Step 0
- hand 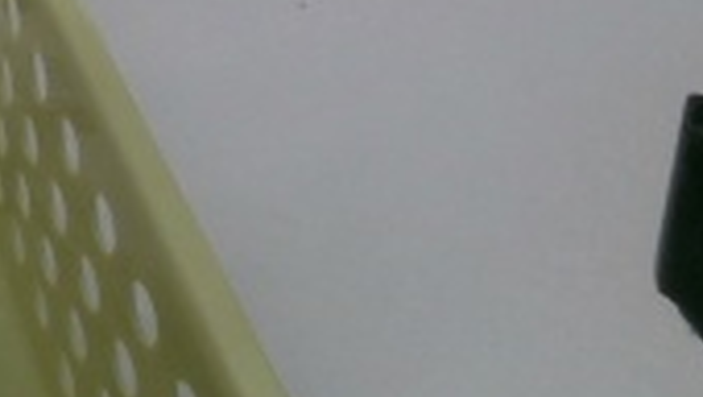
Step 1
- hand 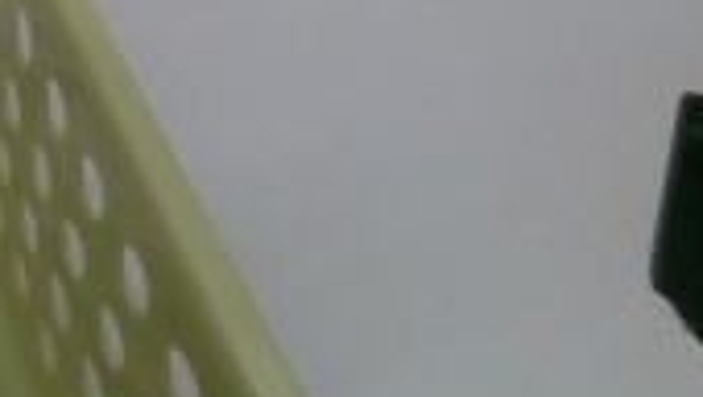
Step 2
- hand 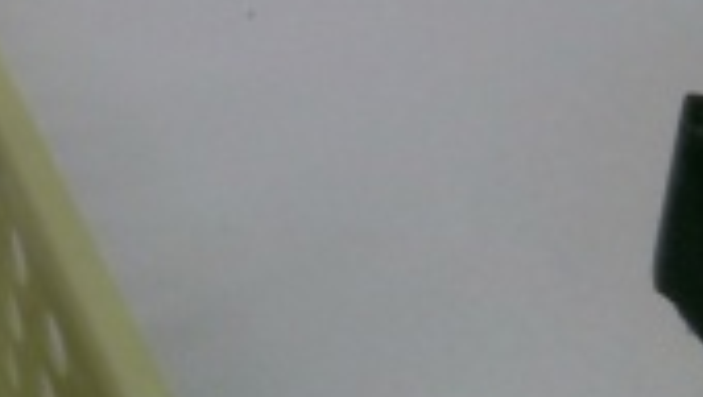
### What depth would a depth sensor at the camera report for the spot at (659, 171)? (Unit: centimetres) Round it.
27 cm.

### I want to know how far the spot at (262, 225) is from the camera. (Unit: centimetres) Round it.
23 cm.

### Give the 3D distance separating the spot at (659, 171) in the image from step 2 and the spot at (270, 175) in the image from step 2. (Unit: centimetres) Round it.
11 cm.

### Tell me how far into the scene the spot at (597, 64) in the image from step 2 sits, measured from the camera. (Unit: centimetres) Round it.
29 cm.

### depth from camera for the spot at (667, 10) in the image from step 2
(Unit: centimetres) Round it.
32 cm.

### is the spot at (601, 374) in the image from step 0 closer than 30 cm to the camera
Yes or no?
Yes.

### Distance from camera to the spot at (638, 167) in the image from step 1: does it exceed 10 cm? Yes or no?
Yes.

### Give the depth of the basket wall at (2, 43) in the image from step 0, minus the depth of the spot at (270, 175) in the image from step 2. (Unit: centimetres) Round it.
-8 cm.

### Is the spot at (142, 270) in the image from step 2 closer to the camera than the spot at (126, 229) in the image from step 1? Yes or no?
No.

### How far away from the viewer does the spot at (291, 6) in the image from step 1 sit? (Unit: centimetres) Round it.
26 cm.

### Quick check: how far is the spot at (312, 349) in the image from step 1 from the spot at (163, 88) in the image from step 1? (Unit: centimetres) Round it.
8 cm.

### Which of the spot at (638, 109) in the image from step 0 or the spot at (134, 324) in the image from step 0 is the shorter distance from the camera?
The spot at (134, 324) in the image from step 0.

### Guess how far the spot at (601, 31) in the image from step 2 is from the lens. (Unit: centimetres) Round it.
30 cm.

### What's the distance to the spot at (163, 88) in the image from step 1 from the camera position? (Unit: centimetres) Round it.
23 cm.

